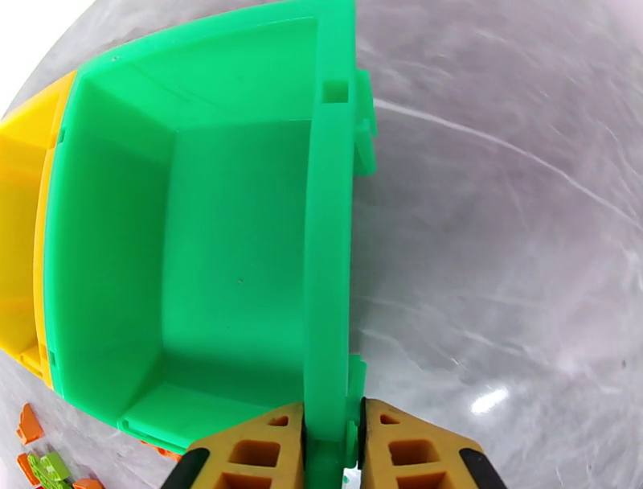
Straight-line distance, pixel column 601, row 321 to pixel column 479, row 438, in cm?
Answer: approx. 9.3 cm
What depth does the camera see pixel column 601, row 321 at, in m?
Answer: approx. 0.132 m
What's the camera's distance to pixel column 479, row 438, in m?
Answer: approx. 0.143 m
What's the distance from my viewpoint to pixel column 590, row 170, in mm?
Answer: approx. 135 mm
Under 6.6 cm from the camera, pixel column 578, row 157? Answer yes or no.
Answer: no
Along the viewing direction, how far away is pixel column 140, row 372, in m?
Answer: approx. 0.142 m
